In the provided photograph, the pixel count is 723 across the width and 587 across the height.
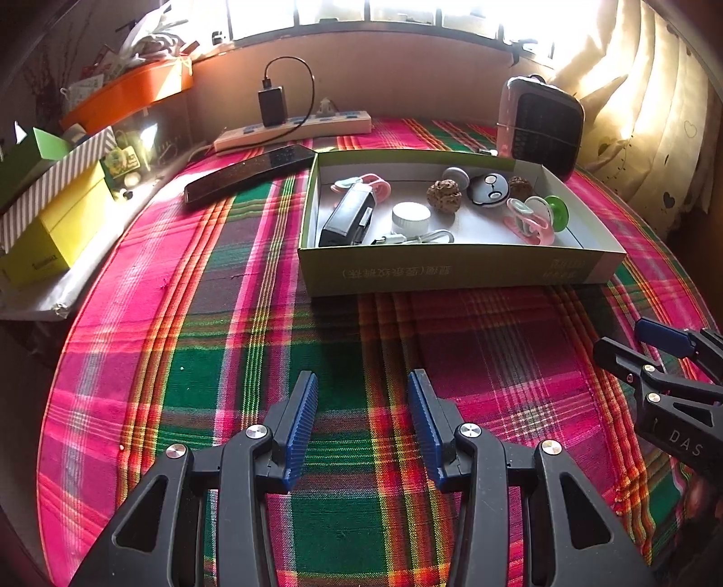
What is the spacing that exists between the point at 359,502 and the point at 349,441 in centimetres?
2.8

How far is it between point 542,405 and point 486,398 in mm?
33

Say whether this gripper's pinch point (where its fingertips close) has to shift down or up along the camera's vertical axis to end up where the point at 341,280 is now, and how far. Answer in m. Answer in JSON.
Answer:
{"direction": "up", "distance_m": 0.049}

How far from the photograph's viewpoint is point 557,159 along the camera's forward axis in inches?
9.79

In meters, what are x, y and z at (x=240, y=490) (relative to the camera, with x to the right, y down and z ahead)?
(-0.030, 0.045, 0.052)

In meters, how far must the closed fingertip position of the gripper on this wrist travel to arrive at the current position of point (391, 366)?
0.02

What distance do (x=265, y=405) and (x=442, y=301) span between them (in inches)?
4.38

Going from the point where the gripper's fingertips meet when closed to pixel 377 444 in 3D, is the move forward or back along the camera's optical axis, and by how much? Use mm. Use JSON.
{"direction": "back", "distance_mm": 21}

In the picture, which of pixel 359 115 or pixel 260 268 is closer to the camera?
pixel 260 268

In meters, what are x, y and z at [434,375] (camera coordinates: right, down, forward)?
(0.035, 0.033, 0.129)

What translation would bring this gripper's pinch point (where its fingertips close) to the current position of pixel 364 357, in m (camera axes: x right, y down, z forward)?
(0.002, -0.010, 0.007)

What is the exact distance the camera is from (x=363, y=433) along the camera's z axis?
0.370ft

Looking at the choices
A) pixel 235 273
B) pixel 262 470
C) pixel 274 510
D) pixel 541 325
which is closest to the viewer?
pixel 262 470

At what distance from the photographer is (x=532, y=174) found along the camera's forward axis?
23.5 centimetres

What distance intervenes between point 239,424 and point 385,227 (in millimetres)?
162

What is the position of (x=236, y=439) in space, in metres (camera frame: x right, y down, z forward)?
(-0.038, 0.040, 0.072)

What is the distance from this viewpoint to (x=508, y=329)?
14.5cm

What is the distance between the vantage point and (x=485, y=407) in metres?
0.12

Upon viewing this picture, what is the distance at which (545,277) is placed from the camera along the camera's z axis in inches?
6.11

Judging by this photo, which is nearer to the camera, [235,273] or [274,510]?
[274,510]

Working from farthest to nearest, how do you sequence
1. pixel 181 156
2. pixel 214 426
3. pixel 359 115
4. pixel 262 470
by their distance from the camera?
1. pixel 181 156
2. pixel 359 115
3. pixel 214 426
4. pixel 262 470

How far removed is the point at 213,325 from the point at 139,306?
3.19 inches

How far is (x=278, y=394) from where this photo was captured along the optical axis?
125 mm

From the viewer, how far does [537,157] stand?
0.26m

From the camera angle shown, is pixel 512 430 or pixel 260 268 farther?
pixel 260 268

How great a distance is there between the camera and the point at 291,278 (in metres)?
0.17

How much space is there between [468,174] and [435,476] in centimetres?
26.4
